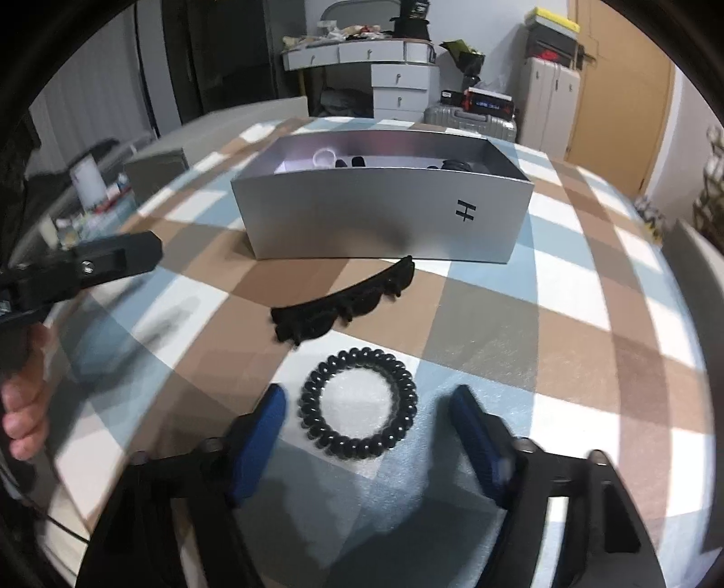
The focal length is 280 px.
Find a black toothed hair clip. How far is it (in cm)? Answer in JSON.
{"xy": [343, 303], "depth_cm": 14.6}
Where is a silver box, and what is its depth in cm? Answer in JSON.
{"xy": [385, 217], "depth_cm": 15.8}
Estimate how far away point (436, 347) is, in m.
0.141
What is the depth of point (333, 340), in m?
0.145
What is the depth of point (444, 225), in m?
0.160
